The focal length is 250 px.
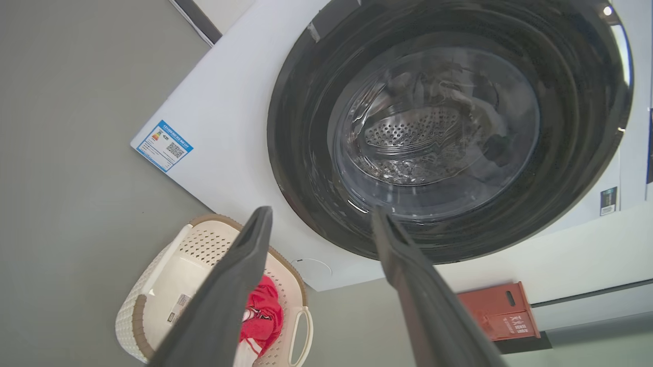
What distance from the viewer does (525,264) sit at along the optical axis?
1.195 meters

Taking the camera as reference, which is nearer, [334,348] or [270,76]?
[270,76]

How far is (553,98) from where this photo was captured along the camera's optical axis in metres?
0.293

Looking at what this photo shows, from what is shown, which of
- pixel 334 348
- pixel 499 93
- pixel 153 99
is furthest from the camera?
pixel 334 348

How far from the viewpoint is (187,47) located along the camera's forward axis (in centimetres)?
72.1

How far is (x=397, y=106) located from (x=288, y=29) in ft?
0.615

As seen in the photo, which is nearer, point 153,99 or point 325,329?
point 153,99

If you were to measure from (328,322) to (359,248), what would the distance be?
0.368 meters

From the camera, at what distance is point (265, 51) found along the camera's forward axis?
0.325m

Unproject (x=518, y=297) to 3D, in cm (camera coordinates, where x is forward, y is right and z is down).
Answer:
(125.6, 102.4, 64.6)

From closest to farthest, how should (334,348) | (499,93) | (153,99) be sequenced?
(499,93) < (153,99) < (334,348)

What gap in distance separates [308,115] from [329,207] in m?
0.179

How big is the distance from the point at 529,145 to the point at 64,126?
2.474 ft

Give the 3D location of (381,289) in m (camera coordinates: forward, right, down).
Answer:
(1.047, 0.243, 0.486)

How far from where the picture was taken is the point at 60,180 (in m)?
0.376

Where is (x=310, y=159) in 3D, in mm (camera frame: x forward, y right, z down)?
(406, -24, -27)

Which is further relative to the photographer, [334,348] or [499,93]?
[334,348]

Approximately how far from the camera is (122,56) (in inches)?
21.59

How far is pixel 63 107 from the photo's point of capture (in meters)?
0.418

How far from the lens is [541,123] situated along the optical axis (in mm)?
319

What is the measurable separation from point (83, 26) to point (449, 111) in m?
0.758

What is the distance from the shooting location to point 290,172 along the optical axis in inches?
16.34

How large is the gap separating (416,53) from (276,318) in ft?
1.660
